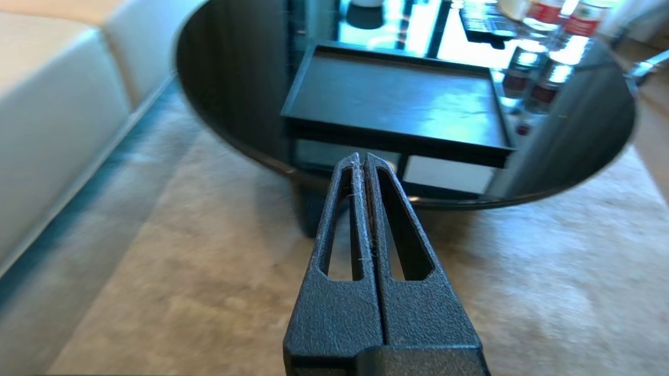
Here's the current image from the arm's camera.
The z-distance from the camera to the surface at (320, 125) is 577 mm.
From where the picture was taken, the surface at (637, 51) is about 1889 mm away.
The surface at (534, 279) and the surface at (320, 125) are 711 mm apart.
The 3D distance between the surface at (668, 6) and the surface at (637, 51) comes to 213 mm.
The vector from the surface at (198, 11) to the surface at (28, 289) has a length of 737 mm.
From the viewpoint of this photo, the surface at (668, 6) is 1743 mm away.
